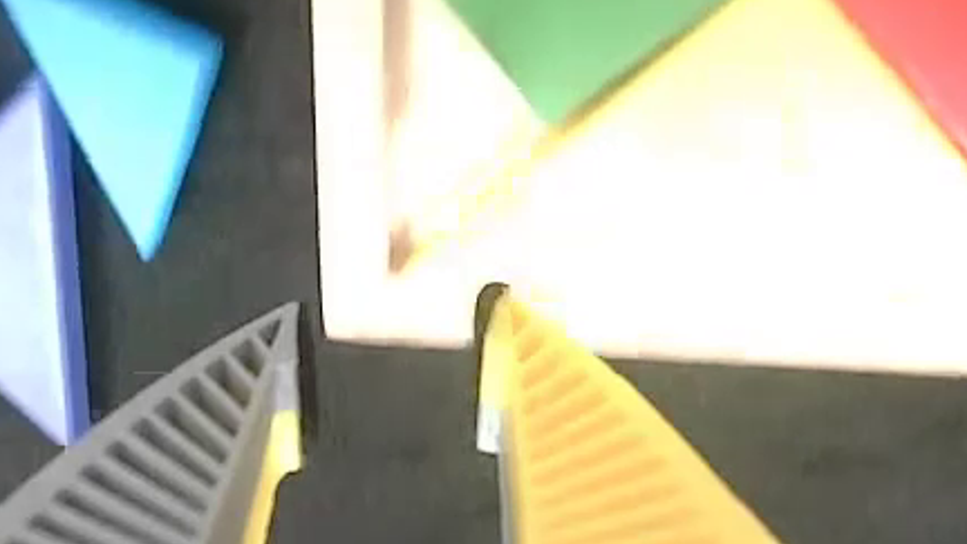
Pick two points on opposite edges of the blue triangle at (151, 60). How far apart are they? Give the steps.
Real span ≈ 2.5 cm
Edge pixels: (62, 110), (209, 29)
Span in the image = √((209 - 62)² + (110 - 29)²) = 168 px
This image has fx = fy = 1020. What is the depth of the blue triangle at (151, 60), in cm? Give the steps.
Depth = focal length × real span / span in the image = 1020 × 2.5 / 168 = 15.2 cm
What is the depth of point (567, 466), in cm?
9.8
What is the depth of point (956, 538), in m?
0.166
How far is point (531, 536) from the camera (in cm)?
8.9
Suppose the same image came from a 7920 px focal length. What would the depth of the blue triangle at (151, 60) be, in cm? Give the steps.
Depth = focal length × real span / span in the image = 7920 × 2.5 / 168 = 117.9 cm
